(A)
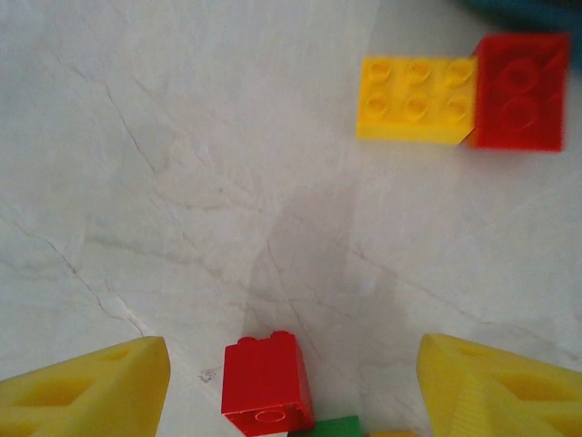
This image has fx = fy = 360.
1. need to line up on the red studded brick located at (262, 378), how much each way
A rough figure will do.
1 cm left and 5 cm down.
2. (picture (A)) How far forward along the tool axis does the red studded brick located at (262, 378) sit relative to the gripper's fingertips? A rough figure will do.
Around 3 cm to go.
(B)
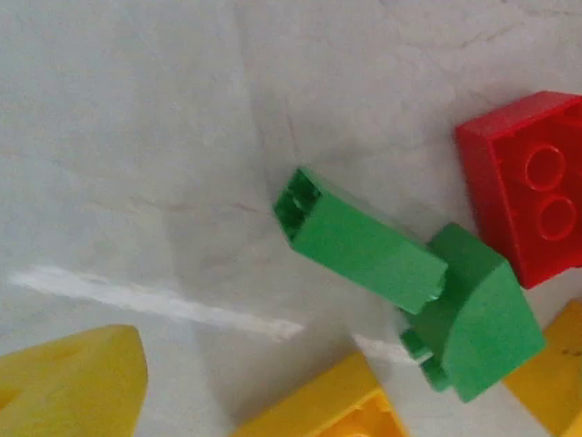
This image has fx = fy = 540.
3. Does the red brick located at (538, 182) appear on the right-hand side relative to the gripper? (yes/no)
yes
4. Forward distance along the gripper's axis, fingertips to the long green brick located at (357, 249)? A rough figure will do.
Around 4 cm to go.
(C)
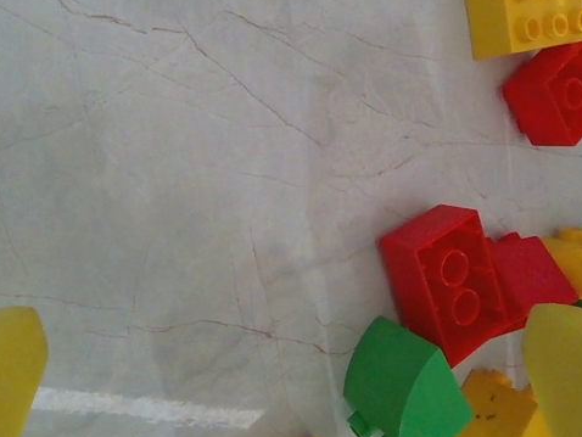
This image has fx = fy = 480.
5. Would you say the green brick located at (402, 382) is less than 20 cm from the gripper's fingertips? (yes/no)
yes
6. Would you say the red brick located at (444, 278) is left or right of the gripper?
My answer: right.
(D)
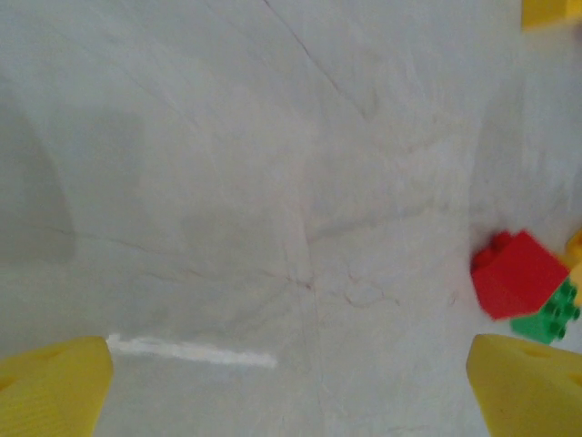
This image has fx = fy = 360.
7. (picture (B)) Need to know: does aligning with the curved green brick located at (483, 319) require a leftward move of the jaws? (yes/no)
no
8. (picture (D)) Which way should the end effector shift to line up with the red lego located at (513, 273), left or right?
I'm going with right.
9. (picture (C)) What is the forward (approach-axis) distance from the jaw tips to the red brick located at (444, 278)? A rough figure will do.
6 cm more.
